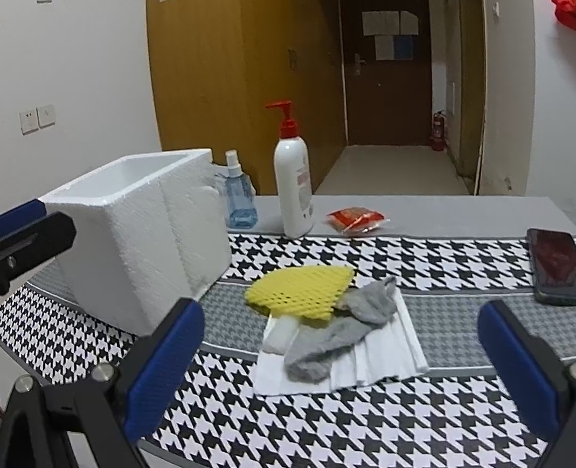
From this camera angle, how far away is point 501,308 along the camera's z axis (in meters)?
0.09

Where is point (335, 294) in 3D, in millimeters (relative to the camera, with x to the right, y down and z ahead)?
(47, 60, 323)

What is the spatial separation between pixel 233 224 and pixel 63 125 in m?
1.11

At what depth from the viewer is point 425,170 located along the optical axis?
2.90m

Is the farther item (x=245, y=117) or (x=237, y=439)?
(x=245, y=117)

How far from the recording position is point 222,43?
136.4 centimetres

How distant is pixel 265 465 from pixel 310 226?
366 millimetres

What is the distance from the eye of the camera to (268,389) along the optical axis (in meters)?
0.27

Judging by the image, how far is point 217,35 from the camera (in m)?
1.35

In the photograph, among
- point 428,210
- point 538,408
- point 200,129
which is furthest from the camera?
point 200,129

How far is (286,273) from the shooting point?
378 mm

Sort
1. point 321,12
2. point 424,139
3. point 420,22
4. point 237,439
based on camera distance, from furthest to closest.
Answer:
point 424,139 → point 420,22 → point 321,12 → point 237,439

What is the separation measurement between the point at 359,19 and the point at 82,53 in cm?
317.6

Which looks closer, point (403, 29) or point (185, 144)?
point (185, 144)

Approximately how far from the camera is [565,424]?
4.2 centimetres

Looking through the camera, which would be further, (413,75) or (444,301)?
(413,75)

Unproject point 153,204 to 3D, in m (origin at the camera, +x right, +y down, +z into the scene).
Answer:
(-0.134, -0.026, 0.307)

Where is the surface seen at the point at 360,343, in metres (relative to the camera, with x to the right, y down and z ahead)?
(0.065, 0.104, 0.294)

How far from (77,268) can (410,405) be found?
368mm

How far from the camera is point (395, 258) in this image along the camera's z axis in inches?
16.36

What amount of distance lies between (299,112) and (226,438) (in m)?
2.24

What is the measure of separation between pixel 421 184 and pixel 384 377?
2620 millimetres

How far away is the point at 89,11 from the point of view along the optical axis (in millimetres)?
1046
